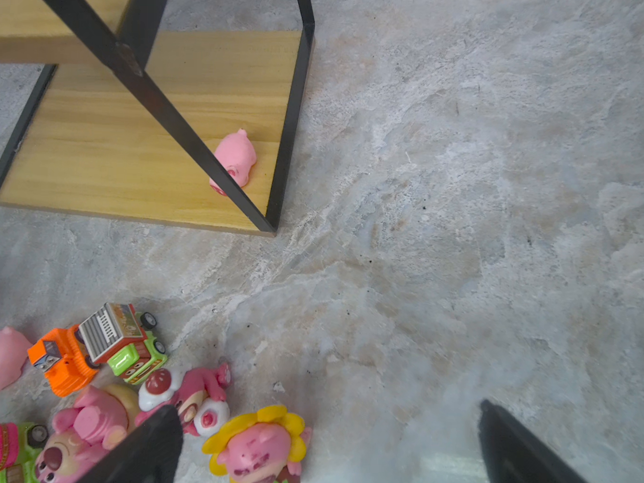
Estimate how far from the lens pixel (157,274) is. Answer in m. 0.274 m
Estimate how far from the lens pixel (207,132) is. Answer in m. 0.296 m
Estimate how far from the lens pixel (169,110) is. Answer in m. 0.131 m
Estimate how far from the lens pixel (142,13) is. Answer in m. 0.114 m
